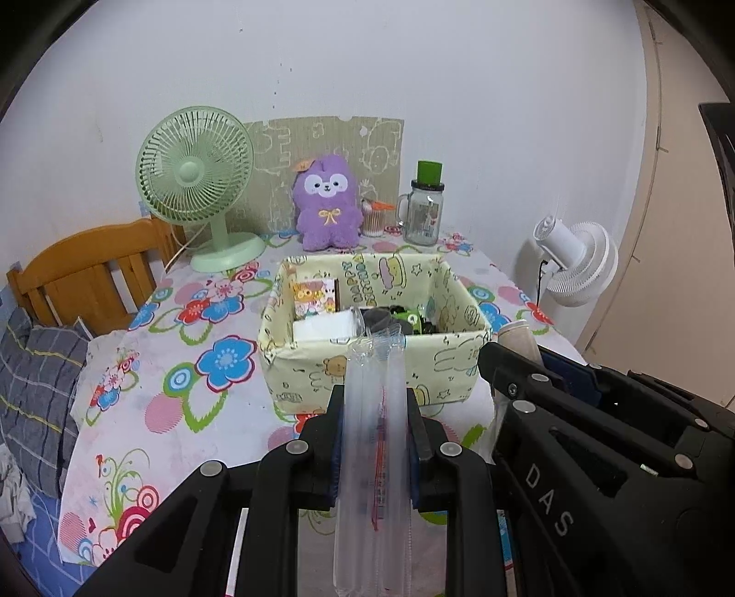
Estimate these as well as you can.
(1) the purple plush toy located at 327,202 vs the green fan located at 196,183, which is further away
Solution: the purple plush toy
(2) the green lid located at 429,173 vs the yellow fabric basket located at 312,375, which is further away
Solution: the green lid
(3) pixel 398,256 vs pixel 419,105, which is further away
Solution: pixel 419,105
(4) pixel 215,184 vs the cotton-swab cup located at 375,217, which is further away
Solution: the cotton-swab cup located at 375,217
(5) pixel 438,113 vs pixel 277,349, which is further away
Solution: pixel 438,113
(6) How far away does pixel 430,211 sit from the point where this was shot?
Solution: 56.0 cm
